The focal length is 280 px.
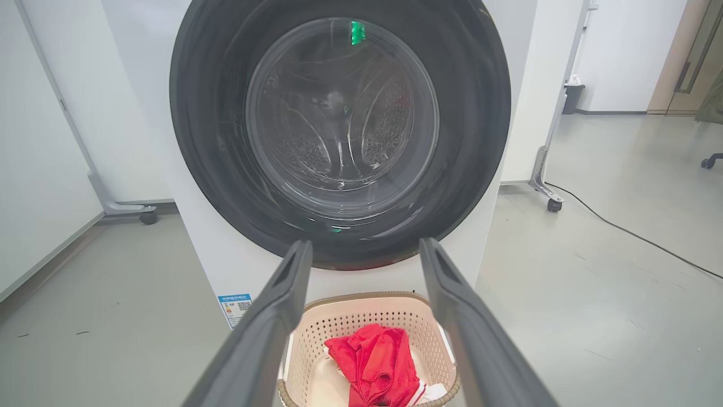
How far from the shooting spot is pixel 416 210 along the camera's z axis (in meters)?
0.431

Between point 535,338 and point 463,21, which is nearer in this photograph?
point 463,21

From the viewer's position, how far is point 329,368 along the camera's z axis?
477 millimetres

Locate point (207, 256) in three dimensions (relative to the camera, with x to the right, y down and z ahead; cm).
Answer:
(-27.4, 6.7, 48.0)

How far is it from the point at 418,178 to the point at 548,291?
59.2 centimetres

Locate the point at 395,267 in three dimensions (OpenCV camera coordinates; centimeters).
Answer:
(6.2, 9.4, 53.0)

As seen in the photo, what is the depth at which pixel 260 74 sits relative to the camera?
0.359 m

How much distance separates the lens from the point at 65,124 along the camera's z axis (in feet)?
2.692

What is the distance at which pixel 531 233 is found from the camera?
997mm

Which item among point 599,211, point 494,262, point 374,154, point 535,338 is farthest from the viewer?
point 599,211

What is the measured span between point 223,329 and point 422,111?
1.826ft

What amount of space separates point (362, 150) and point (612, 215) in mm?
1335

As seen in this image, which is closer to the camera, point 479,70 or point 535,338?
point 479,70

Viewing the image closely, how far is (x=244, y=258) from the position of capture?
489 mm

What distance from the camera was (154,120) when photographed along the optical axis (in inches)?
14.42

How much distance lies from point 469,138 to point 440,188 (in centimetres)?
8.0

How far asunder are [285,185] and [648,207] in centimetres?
171.2

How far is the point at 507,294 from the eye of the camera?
0.721m

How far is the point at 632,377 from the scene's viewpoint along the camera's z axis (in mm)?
558

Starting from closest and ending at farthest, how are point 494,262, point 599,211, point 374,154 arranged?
point 374,154 < point 494,262 < point 599,211

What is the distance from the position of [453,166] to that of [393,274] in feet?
0.794

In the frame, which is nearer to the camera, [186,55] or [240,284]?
[186,55]

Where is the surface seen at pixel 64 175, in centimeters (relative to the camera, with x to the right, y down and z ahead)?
(-95.3, -13.8, 82.8)
